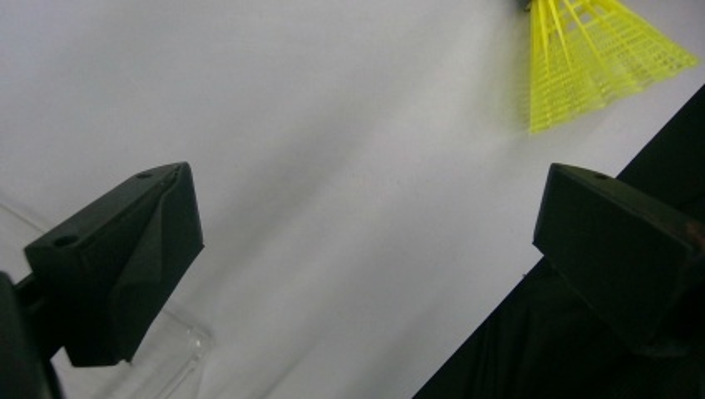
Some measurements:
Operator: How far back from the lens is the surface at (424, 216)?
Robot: ~7.5in
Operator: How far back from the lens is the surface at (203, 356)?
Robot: ~7.1in
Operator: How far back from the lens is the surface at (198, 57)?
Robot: ~5.9in
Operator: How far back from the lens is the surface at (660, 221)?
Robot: ~2.5in
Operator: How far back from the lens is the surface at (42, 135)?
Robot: ~5.7in
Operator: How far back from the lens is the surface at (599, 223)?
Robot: ~3.0in
